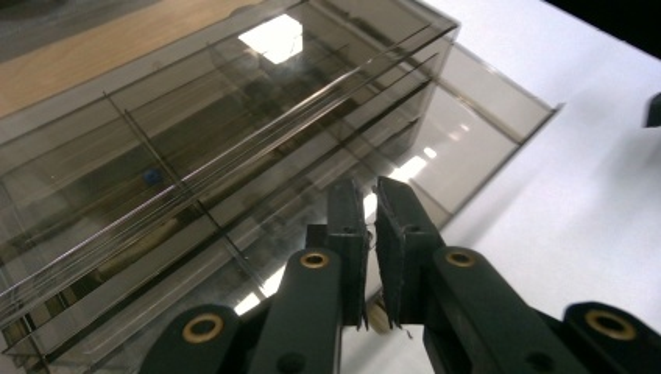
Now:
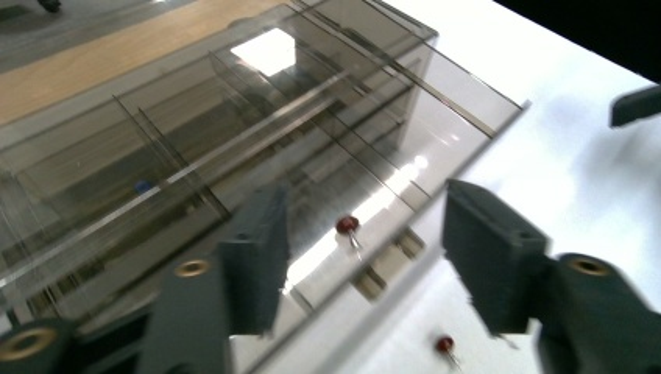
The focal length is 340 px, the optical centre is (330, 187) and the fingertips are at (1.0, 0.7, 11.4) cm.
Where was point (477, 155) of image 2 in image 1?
[505, 163]
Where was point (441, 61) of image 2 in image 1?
[461, 54]
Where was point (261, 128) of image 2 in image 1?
[262, 131]
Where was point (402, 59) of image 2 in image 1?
[418, 53]
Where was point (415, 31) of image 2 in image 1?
[434, 22]
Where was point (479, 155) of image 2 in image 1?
[506, 163]
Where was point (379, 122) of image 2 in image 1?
[392, 120]
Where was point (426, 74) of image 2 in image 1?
[443, 68]
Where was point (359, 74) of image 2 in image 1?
[371, 69]
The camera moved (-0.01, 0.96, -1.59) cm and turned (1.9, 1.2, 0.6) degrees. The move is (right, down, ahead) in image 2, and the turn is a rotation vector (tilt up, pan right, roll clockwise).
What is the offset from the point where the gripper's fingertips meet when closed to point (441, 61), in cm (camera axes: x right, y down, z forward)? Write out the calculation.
In image 1: (461, 54)
Lens distortion: small
With the camera's turn undone = (461, 54) rotated by (-1.9, -1.2, -0.6) degrees = (450, 67)
Shift in x = 450 - 441 = 9 px, too small to triangulate
Depth by eye ≈ 19.2 cm
Right of the camera = (x - centre x) * depth / focal length = (441 - 330) * 19.2 / 340 = 6.3 cm
Down from the camera = (y - centre y) * depth / focal length = (61 - 187) * 19.2 / 340 = -7.1 cm
Offset = (right, down, depth) - fingertips = (6.3, -7.1, 19.2) - (1.0, 0.7, 11.4) = (5.3, -7.8, 7.8) cm
Between the fingers? no
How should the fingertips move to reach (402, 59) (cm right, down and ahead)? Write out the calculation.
In image 1: (418, 53)
Lens distortion: small
With the camera's turn undone = (418, 53) rotated by (-1.9, -1.2, -0.6) degrees = (408, 66)
Shift in y = 66 - 59 = 7 px, too small to triangulate
Depth by eye ≈ 18.7 cm
Right of the camera = (x - centre x) * depth / focal length = (402 - 330) * 18.7 / 340 = 4.0 cm
Down from the camera = (y - centre y) * depth / focal length = (59 - 187) * 18.7 / 340 = -7.0 cm
Offset = (right, down, depth) - fingertips = (4.0, -7.0, 18.7) - (1.0, 0.7, 11.4) = (3.0, -7.7, 7.3) cm
Between the fingers? no
